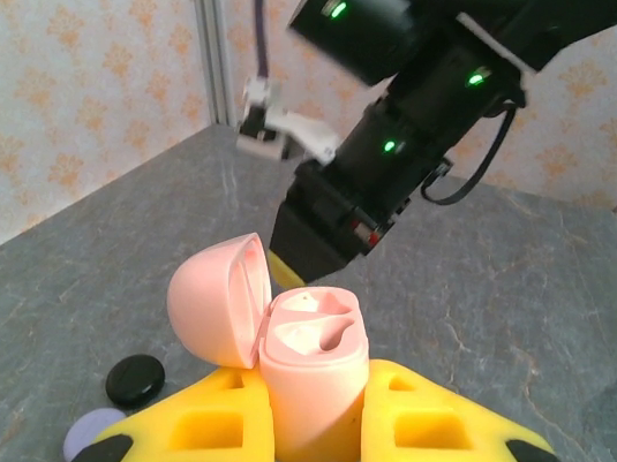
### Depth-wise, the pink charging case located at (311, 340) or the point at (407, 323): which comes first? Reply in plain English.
The pink charging case located at (311, 340).

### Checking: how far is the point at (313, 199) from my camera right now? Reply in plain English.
Somewhere near 11.5 inches.

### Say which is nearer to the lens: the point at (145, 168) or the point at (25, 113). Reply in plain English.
The point at (25, 113), it seems.

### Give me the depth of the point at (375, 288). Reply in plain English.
It's about 20.0 inches away.

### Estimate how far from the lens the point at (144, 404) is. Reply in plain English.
About 15.4 inches from the camera.

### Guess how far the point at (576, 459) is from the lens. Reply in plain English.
Its depth is about 13.8 inches.

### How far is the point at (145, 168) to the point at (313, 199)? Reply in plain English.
My estimate is 21.0 inches.

